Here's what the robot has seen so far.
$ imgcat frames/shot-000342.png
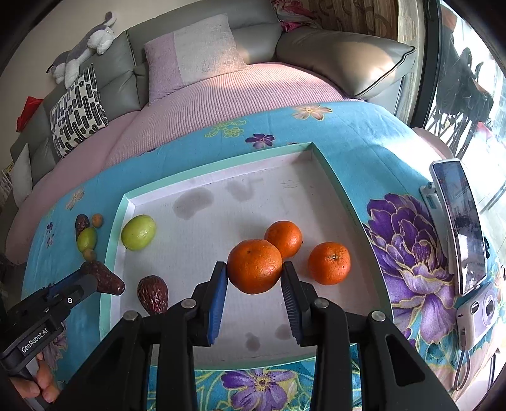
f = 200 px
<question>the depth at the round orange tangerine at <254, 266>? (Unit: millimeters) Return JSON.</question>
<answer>{"answer_mm": 106}</answer>
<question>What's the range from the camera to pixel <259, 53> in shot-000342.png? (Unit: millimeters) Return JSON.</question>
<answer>{"answer_mm": 649}</answer>
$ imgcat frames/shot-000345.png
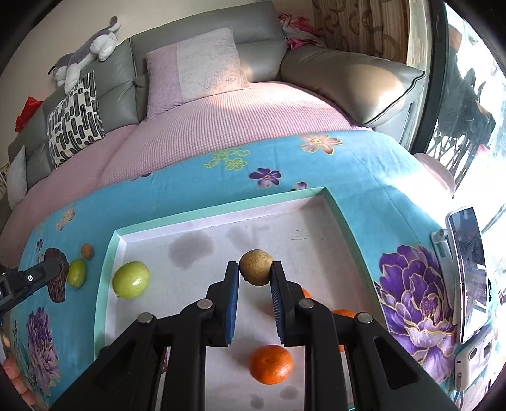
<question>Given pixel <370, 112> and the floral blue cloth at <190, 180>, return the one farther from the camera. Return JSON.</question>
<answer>{"answer": "pixel <370, 112>"}</answer>
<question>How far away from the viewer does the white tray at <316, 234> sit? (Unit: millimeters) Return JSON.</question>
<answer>{"answer_mm": 215}</answer>
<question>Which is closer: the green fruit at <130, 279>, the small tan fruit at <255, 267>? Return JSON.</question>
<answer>{"answer": "small tan fruit"}</answer>
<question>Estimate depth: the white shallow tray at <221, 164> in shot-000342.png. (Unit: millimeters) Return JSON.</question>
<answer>{"answer_mm": 249}</answer>
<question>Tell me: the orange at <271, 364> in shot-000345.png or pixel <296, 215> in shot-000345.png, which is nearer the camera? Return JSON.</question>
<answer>{"answer": "orange at <271, 364> in shot-000345.png"}</answer>
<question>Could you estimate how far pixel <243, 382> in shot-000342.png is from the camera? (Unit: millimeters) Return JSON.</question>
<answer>{"answer_mm": 128}</answer>
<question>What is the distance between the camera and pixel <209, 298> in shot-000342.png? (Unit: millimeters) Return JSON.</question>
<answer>{"answer_mm": 81}</answer>
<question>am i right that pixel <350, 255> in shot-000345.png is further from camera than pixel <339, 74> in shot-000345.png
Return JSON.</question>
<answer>{"answer": false}</answer>
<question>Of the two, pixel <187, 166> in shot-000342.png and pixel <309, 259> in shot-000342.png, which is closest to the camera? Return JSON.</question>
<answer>{"answer": "pixel <309, 259> in shot-000342.png"}</answer>
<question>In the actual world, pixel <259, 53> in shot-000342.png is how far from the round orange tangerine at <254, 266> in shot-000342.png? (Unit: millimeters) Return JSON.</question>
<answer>{"answer_mm": 948}</answer>
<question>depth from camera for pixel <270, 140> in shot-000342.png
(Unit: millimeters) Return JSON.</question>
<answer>{"answer_mm": 299}</answer>
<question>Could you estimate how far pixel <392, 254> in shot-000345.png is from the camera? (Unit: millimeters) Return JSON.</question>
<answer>{"answer_mm": 179}</answer>
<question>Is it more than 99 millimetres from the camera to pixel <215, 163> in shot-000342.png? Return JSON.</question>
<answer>{"answer": true}</answer>
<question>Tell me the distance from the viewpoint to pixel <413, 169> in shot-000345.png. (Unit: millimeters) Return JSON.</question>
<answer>{"answer_mm": 256}</answer>
